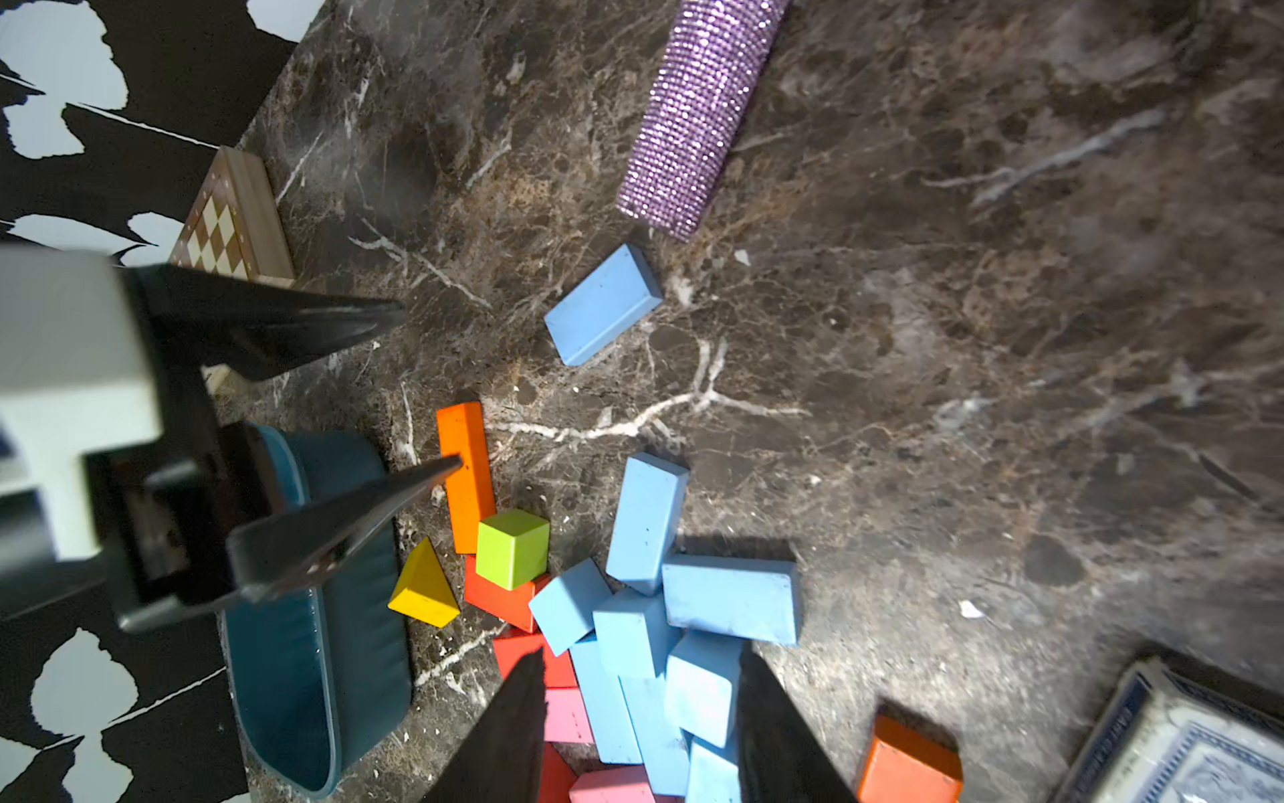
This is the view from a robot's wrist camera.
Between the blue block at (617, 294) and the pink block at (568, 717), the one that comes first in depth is the blue block.
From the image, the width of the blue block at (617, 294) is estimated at 32 mm.
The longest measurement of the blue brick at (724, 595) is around 62 mm.
